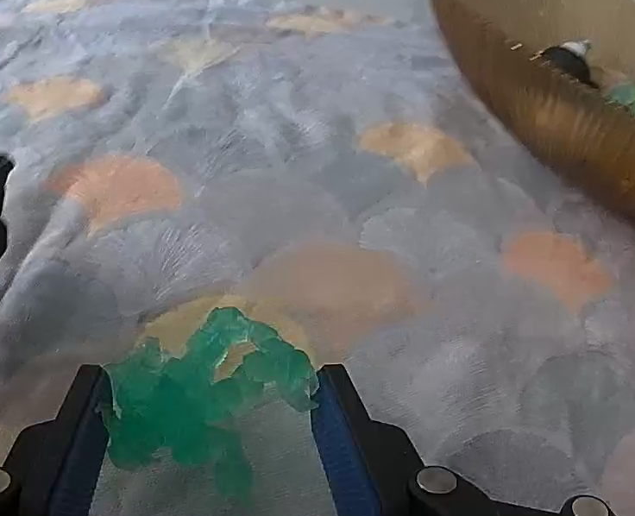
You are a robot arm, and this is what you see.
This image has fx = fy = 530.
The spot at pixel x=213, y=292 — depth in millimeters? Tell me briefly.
I'd estimate 176 mm.
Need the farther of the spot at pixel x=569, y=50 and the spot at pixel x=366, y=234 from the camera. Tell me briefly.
I think the spot at pixel x=569, y=50.
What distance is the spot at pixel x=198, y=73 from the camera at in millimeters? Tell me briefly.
That's 279 mm.
